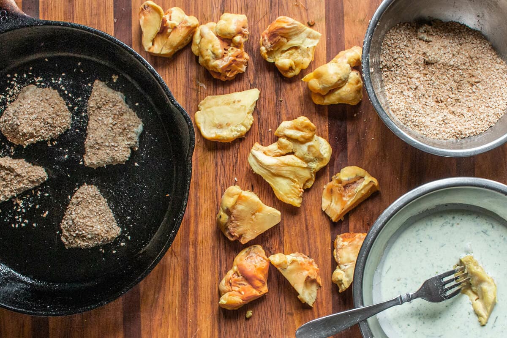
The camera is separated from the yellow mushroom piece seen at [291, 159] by 65.5 centimeters.
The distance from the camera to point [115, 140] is 65.0 centimeters.
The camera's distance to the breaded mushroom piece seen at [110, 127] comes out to 65.0 centimeters.
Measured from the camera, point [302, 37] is 65.7 centimeters away.
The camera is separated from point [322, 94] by 65.3 centimeters.
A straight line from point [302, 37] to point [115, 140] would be 20.3 centimeters long.
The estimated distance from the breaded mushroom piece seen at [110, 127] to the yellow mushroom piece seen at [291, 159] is 17.4 centimeters.
